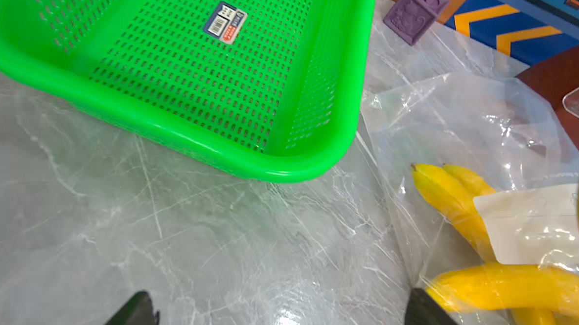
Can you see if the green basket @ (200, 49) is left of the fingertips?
yes
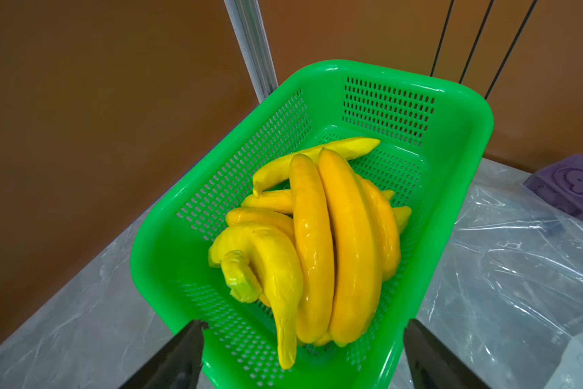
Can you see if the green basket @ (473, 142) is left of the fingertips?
no
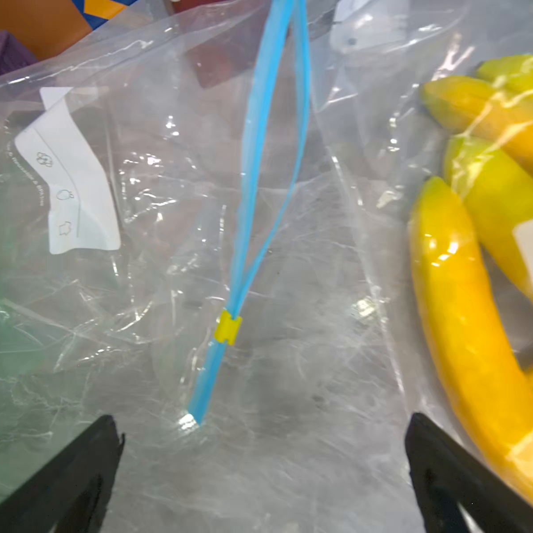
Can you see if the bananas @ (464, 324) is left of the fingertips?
no
